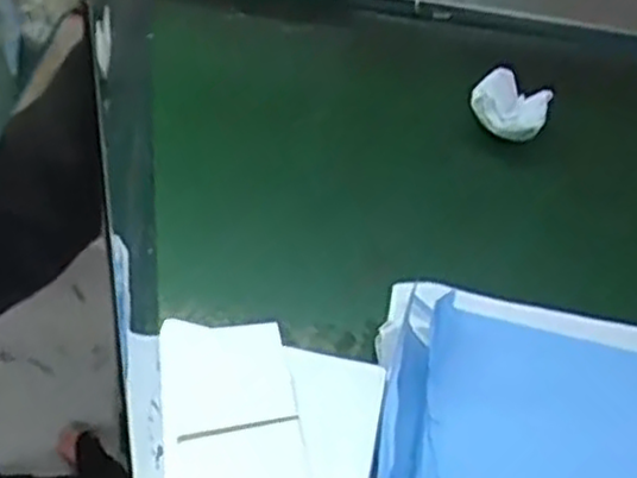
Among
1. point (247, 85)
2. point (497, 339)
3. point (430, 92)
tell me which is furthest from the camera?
point (247, 85)

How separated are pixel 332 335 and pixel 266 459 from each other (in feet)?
0.68

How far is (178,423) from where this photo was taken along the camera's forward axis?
738 mm

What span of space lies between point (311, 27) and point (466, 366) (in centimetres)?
58.7

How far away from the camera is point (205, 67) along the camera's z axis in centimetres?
138.9

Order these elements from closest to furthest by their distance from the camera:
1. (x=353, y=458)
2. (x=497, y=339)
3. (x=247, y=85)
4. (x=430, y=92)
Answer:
(x=353, y=458)
(x=497, y=339)
(x=430, y=92)
(x=247, y=85)

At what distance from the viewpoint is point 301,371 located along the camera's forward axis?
0.75m

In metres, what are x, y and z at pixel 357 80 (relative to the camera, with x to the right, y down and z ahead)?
(0.056, -0.230, 1.265)

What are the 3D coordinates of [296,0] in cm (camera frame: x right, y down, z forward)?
(-3.2, -34.8, 127.3)

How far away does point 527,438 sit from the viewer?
99.5cm

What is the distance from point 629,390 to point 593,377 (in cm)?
3.7

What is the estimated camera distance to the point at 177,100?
141.8cm

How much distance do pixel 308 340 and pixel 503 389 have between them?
229 millimetres

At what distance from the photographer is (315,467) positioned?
2.336 feet

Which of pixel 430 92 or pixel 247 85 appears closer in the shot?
pixel 430 92

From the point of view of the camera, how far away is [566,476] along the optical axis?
3.357 ft

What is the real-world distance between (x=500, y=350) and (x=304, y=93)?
0.58m

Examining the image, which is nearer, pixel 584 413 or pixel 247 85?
pixel 584 413

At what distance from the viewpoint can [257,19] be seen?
1321 millimetres

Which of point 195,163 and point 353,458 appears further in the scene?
point 195,163

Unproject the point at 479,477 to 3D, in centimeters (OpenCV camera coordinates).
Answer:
(19.5, 28.8, 105.8)

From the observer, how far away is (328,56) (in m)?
1.27

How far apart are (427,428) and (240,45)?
0.79 meters
